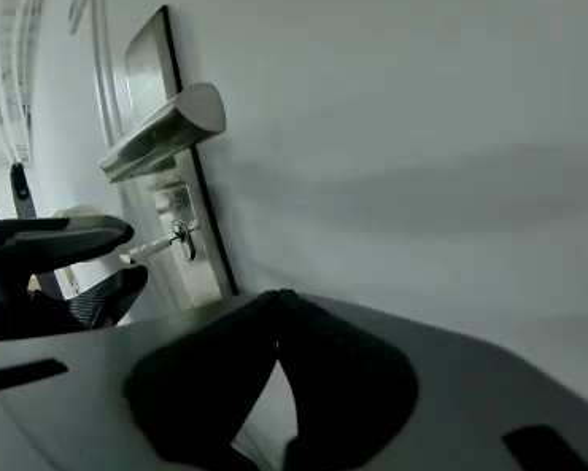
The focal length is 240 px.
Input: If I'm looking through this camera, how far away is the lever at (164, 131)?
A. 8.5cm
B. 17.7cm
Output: A
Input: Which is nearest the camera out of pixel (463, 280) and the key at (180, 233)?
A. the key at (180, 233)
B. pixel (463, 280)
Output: B
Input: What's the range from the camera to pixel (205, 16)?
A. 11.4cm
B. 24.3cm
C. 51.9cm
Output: A
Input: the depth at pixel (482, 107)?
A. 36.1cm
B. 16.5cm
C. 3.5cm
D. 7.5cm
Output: D
